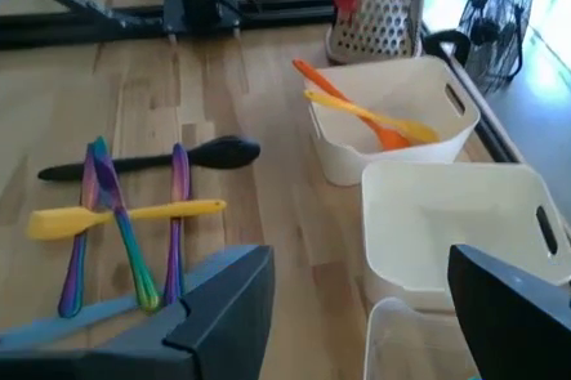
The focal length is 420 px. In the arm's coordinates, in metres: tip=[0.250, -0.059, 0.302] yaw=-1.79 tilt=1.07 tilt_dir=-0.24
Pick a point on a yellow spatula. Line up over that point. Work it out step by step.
Yellow spatula: pixel (61, 222)
Spot straight below the gripper: below the image
Offset right in the image ≈ -0.289 m
Offset up in the image ≈ 0.202 m
Image right, in the arm's axes = (cos(yaw), sin(yaw)) = (cos(-1.79), sin(-1.79)) = (-0.217, -0.976)
Image up, in the arm's axes = (-sin(yaw), cos(yaw)) = (0.976, -0.217)
Move = offset right × image right + offset up × image up = -0.289 × (-0.217, -0.976) + 0.202 × (0.976, -0.217) = (0.260, 0.238) m
New position = tip + move = (0.250, -0.059) + (0.260, 0.238) = (0.510, 0.179) m
Distance to move = √(0.260² + 0.238²) = 0.352 m
Lined up already (within 0.02 m)? 0.352 ≥ 0.02, so no
